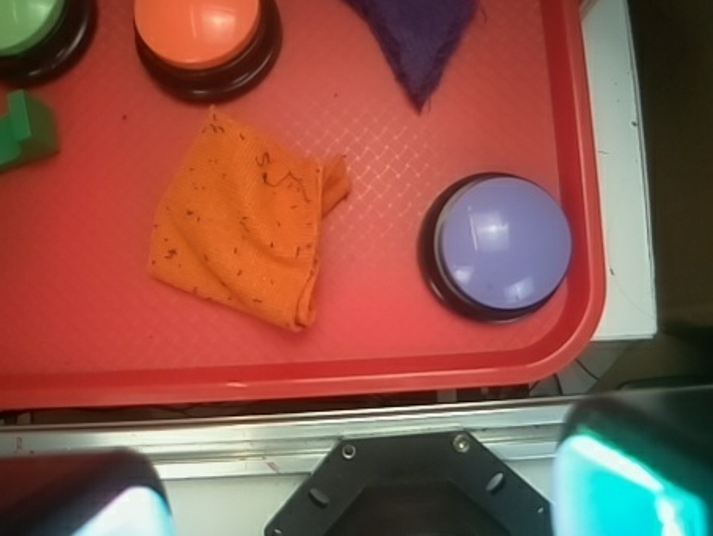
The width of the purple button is 0.076 m.
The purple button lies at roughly 0.279 m from the camera.
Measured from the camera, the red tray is 0.290 m away.
